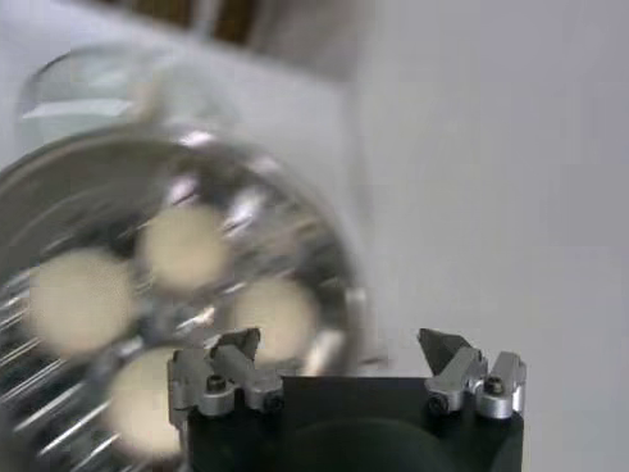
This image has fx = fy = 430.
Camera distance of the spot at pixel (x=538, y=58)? Looks like 41.9 cm.
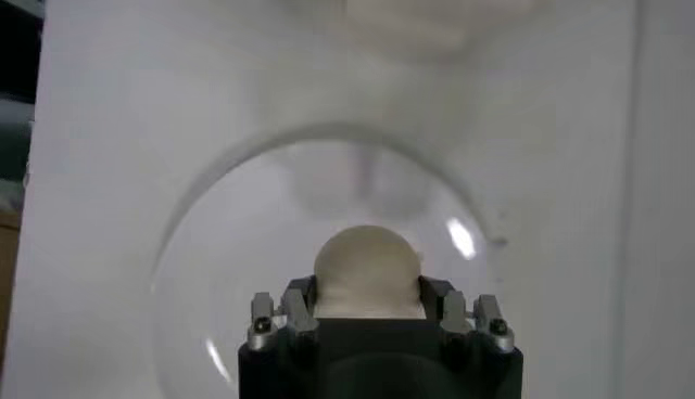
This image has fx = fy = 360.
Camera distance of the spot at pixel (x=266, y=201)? Looks like 32.4 cm.
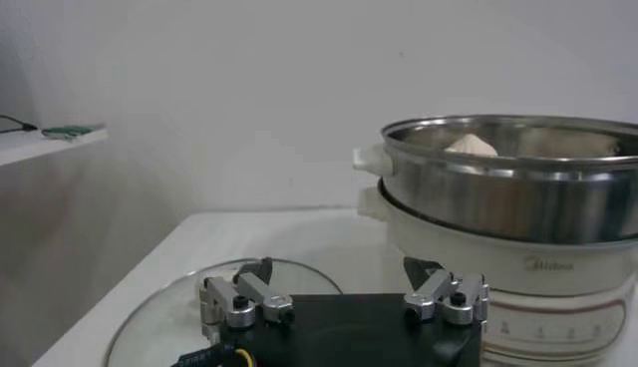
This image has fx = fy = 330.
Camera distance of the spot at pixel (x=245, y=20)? Looks like 62.7 cm.
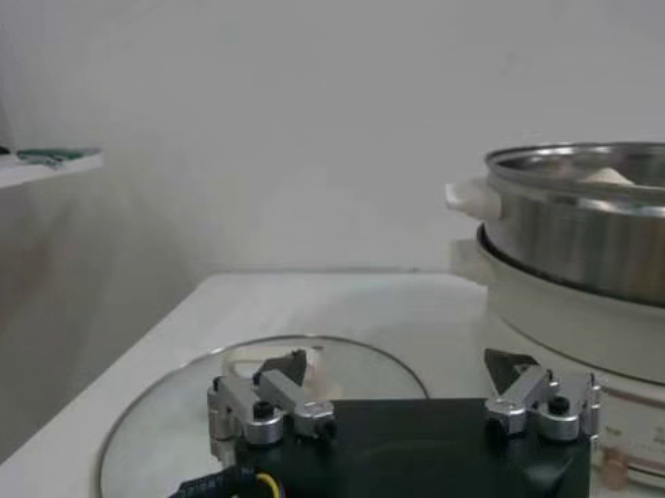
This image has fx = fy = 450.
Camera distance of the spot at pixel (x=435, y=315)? Looks like 57.5 cm.
